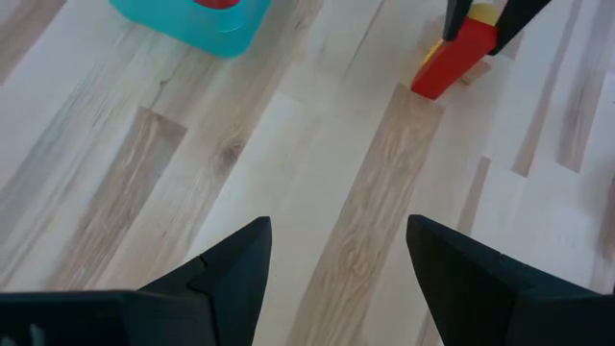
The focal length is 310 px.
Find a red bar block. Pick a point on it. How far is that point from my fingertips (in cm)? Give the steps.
Where the fingertips would meet: pixel (339, 230), depth ~ 11.0 cm
Red bar block: pixel (462, 52), depth ~ 21.1 cm
Ahead = object depth - fingertip depth = 21.1 - 11.0 = 10.1 cm
Right of the fingertips ~ 9.4 cm
Down from the fingertips ~ -10.4 cm
Straight-line distance = sqrt(ahead**2 + right**2 + down**2) = sqrt(10.1**2 + 9.4**2 + (-10.4)**2) = 17.3 cm
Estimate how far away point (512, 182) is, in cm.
26.1
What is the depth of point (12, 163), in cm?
21.6
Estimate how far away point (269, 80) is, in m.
0.250
